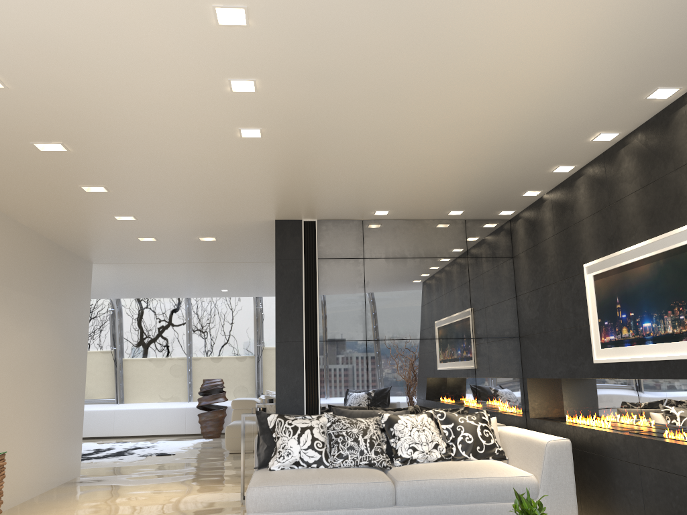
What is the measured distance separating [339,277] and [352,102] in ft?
9.49

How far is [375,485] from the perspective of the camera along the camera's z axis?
4645 mm

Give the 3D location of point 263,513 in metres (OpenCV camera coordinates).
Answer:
(-0.61, 1.95, 4.53)

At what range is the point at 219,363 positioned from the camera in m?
13.7

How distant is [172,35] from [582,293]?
379 cm

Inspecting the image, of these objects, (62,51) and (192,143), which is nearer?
(62,51)

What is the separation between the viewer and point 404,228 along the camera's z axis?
21.4ft

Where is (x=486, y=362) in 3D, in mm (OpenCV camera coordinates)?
(1517, 1112, 6303)

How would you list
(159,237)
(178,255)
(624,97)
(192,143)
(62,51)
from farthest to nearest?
1. (178,255)
2. (159,237)
3. (192,143)
4. (624,97)
5. (62,51)

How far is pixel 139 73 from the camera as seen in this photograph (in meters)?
3.29

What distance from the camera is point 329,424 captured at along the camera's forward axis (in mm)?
5396

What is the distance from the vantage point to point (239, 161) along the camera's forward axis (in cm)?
467

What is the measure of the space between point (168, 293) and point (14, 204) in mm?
6165

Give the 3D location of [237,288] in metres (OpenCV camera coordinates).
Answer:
(-2.01, 0.59, 11.30)

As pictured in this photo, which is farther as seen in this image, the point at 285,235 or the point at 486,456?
the point at 285,235

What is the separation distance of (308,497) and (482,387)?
245 cm

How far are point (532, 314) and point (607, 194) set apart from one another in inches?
71.1

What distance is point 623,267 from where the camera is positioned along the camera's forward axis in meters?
4.37

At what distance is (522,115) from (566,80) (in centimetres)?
49

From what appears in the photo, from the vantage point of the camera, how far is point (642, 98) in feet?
12.3

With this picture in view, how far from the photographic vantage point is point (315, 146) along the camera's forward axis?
14.4ft

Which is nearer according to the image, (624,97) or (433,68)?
(433,68)

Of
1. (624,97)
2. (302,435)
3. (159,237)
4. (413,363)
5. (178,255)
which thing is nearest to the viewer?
(624,97)
